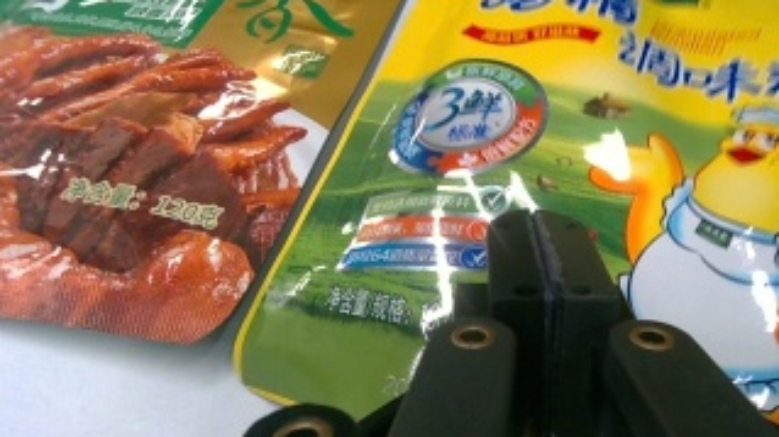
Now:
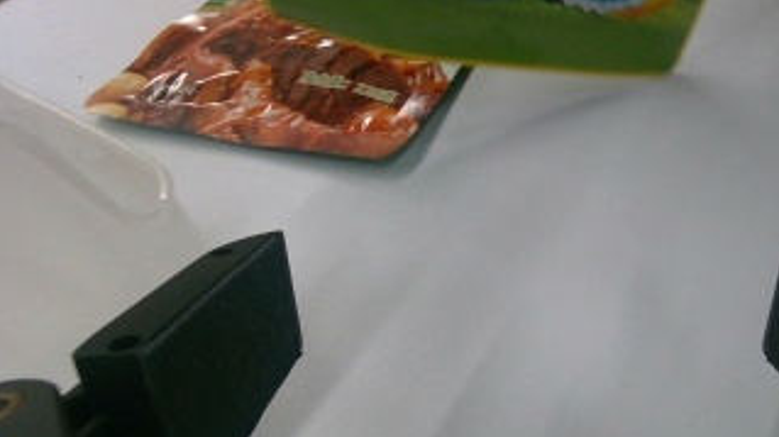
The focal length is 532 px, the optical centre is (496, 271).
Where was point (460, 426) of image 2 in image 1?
out of view
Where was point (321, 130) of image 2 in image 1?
[100, 284]
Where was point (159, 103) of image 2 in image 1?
out of view
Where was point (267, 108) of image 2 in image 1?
[10, 244]
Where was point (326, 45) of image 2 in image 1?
[108, 129]
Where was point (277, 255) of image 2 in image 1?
on the gripper
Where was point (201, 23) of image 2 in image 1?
out of view
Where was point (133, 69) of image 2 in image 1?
out of view
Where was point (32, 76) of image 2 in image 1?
out of view
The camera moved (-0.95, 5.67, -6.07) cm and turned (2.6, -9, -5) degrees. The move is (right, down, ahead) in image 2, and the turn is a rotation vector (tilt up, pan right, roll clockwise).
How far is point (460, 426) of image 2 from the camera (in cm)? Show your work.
In image 1: out of view, so can't triangulate
Depth by eye ≈ 14.0 cm
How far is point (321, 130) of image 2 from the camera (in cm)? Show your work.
In image 1: (100, 284)
Lens distortion: small
Corrected for the turn = (100, 284) rotated by (-2.6, 9, 5) degrees = (216, 278)
Shift in y = 278 - 130 = 148 px
Pixels from centre = 278 - 271 = 7 px
Depth = (focal length × move down - pixels from centre × move ahead) / shift = (532 × 5.67 - 7 × (-6.07)) / 148 = (3016.44 - (-42.49)) / 148 = 3058.93 / 148 = 20.7 cm
